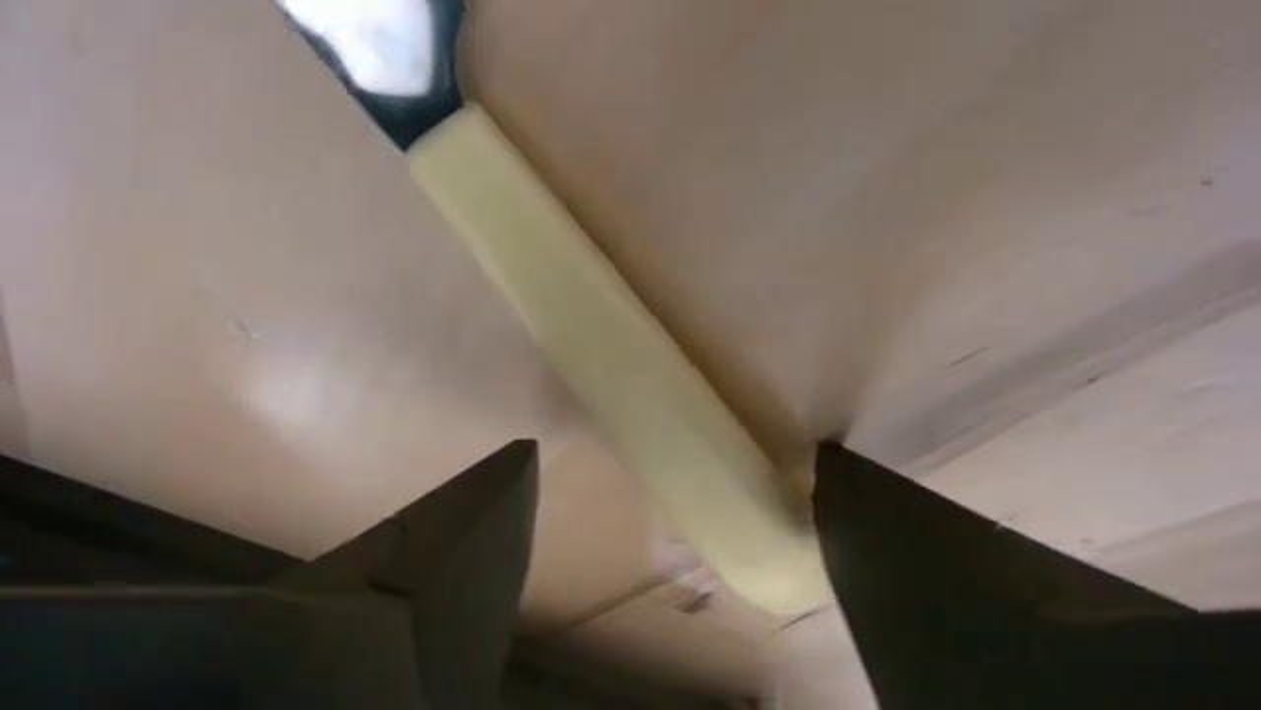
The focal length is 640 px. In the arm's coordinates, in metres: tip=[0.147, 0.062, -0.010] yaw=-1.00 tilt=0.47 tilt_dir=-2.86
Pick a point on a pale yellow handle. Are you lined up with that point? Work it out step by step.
Pale yellow handle: at (680, 440)
Where the gripper would land: (686, 468)
Error right in the picture ≈ -0.002 m
Error up in the picture ≈ 0.018 m
Picture right, in the arm's axes = (cos(yaw), sin(yaw)) = (cos(-1.00), sin(-1.00)) = (0.540, -0.841)
Picture up, in the arm's axes = (-sin(yaw), cos(yaw)) = (0.841, 0.540)
Move = error right · picture right + error up · picture up = -0.002 · (0.540, -0.841) + 0.018 · (0.841, 0.540) = (0.014, 0.011) m
New position = tip + move = (0.147, 0.062) + (0.014, 0.011) = (0.161, 0.073) m
Distance to move = √(0.014² + 0.011²) = 0.018 m
Lined up (within 0.02 m)? 0.018 < 0.02, so yes
